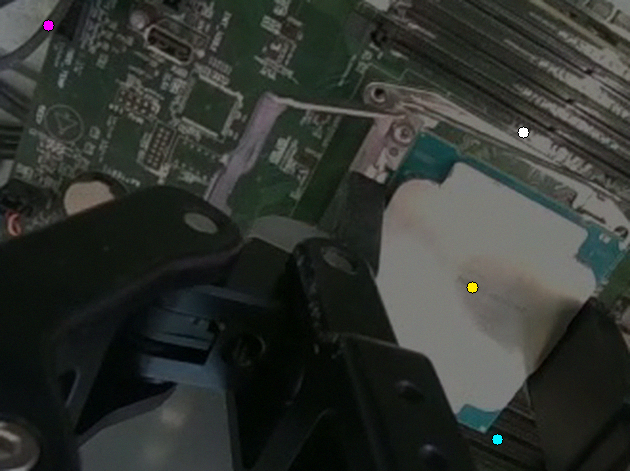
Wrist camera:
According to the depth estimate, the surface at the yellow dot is 137 mm from the camera.
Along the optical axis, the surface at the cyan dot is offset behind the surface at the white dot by 49 mm.
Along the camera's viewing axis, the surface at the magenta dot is 253 mm out.
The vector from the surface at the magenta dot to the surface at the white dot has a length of 152 mm.
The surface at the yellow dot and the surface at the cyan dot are 176 mm apart.
